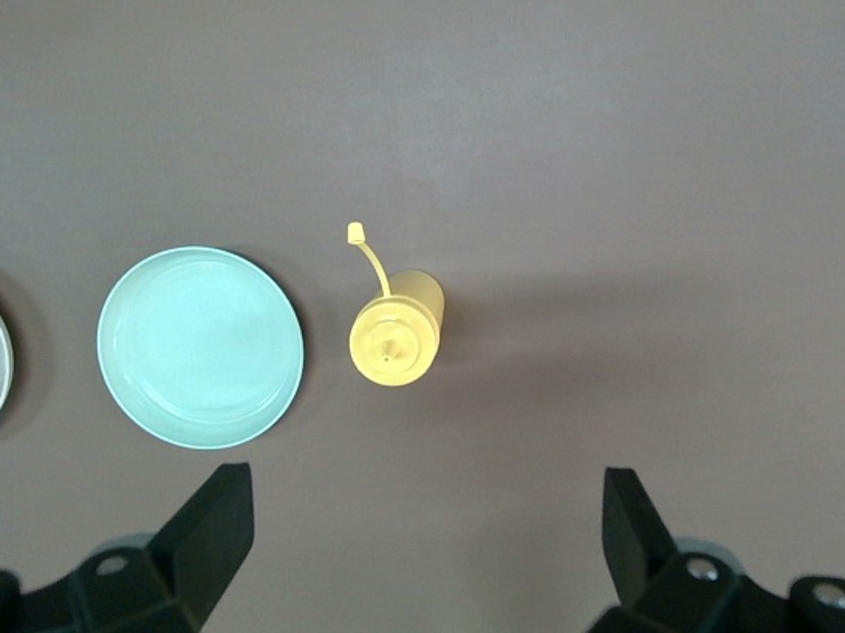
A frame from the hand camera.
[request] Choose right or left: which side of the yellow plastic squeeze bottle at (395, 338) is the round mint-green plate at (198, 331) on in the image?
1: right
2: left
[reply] 2
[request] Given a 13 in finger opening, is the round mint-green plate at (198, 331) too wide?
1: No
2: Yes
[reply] 1
